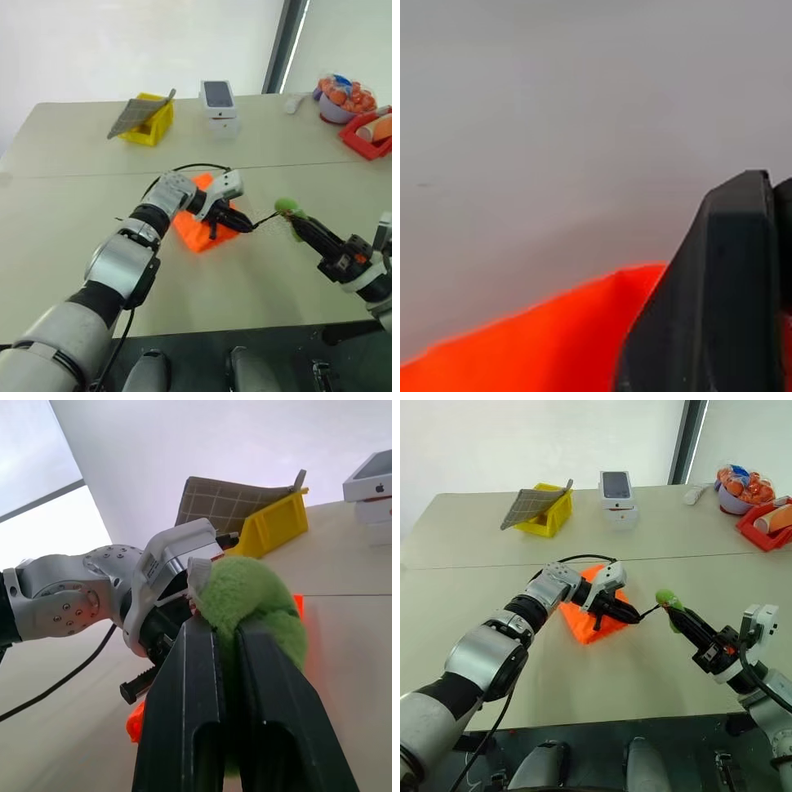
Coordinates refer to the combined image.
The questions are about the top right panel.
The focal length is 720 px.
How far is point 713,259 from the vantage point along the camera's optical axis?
7.4 centimetres

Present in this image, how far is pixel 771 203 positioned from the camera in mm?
85

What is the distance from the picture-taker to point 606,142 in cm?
15.5

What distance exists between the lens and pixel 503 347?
13.0 centimetres

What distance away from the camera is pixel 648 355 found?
69 mm

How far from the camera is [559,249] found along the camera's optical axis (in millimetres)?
141

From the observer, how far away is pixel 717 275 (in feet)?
0.236

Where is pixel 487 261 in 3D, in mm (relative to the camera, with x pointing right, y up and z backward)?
(-19, -12, -140)

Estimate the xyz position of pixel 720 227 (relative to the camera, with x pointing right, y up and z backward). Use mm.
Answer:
(14, -3, -79)

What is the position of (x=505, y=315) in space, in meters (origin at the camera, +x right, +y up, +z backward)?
(-0.015, -0.021, -0.134)

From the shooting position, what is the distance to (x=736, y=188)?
0.090 metres

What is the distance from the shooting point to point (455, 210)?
0.147 metres
